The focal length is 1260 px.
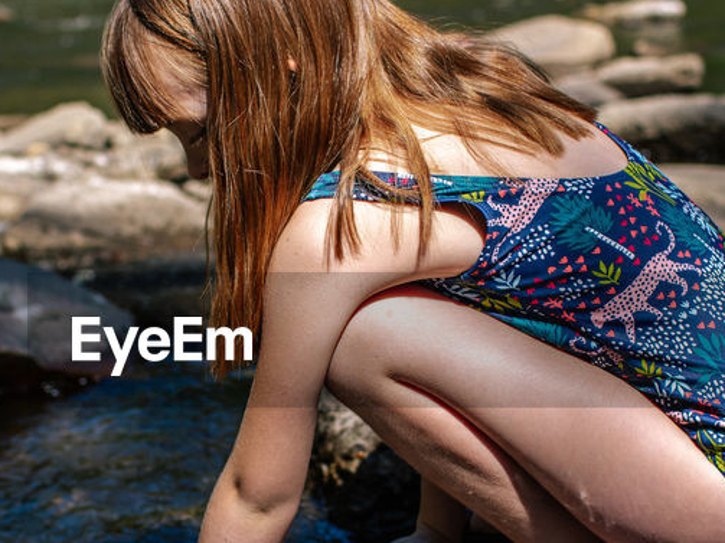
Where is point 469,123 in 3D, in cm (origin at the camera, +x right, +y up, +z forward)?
(15, 21, 180)

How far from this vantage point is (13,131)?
6.60 meters

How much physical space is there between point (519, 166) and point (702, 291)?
314 millimetres

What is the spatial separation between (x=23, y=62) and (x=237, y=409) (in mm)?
6434

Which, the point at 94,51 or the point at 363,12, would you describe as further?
the point at 94,51

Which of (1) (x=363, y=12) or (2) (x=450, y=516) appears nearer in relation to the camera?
(1) (x=363, y=12)

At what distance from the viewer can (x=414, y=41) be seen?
1.83 meters

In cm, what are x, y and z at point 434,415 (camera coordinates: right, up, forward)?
(10, -20, 176)

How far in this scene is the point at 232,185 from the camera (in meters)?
1.72

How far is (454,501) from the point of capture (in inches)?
82.6

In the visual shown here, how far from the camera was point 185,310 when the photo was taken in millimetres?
3785

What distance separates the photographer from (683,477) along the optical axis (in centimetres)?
171

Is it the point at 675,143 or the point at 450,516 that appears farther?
the point at 675,143

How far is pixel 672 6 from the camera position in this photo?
10.2 meters

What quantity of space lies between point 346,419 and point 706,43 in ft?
22.6

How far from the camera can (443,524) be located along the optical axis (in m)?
2.09

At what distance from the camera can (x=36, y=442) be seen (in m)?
3.06

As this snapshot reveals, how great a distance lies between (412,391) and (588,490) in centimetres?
27

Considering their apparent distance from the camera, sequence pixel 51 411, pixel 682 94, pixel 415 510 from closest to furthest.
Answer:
pixel 415 510, pixel 51 411, pixel 682 94

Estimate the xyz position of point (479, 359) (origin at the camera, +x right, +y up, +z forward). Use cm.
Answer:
(16, -12, 173)

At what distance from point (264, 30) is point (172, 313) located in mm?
2169

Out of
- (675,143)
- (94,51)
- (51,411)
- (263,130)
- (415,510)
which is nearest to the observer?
(263,130)

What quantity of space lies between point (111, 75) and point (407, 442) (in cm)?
67
